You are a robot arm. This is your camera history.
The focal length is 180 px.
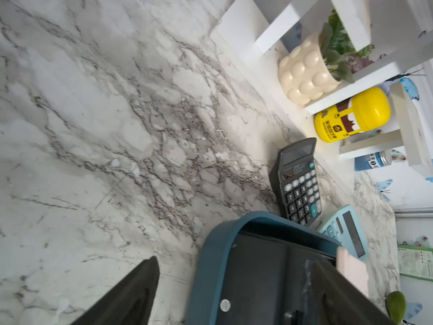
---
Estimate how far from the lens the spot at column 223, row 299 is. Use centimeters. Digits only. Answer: 15.6
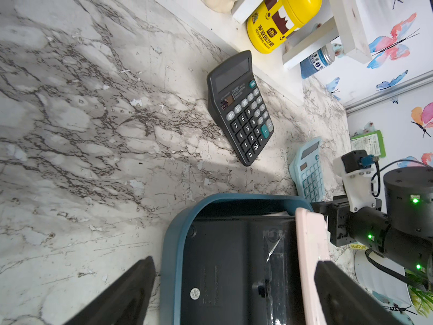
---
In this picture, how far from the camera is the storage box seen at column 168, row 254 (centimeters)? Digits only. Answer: 17.3
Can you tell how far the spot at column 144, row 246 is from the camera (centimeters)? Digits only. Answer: 19.5
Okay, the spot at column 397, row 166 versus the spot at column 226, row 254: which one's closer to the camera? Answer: spot at column 226, row 254
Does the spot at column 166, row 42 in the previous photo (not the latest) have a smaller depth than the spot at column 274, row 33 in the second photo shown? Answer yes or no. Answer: Yes.
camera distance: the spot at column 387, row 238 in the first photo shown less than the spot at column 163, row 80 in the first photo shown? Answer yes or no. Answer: No.
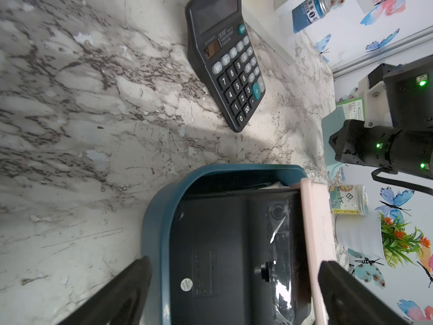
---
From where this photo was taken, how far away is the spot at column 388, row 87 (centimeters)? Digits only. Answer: 16.3
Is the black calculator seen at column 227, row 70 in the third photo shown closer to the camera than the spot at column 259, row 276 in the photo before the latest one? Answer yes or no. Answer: No.
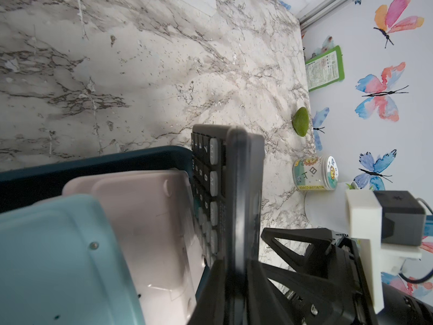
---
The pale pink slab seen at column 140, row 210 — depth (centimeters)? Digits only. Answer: 12.6
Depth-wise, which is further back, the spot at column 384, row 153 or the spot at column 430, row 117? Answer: spot at column 384, row 153
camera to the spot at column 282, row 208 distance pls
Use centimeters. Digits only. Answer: 42.5
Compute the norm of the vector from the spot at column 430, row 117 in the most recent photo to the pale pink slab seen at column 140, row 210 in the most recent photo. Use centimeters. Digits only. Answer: 68.3
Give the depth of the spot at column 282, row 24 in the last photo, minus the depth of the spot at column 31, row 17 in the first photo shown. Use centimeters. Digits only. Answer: 33.7
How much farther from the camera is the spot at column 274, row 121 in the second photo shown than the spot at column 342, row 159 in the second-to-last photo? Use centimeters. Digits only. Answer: 11.7
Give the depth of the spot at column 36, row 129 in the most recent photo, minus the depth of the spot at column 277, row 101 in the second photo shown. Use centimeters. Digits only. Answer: -21.6
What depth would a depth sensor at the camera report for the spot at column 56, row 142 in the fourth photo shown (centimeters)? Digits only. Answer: 19.3
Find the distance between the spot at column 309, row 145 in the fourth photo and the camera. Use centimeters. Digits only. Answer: 55.7
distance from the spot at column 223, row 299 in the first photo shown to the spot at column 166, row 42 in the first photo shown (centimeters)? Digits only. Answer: 28.0
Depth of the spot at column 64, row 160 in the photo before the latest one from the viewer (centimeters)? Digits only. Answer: 14.0
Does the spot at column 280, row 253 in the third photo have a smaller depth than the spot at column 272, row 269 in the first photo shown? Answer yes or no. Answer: Yes.
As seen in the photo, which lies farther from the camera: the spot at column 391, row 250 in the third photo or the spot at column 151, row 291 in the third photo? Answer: spot at column 391, row 250 in the third photo
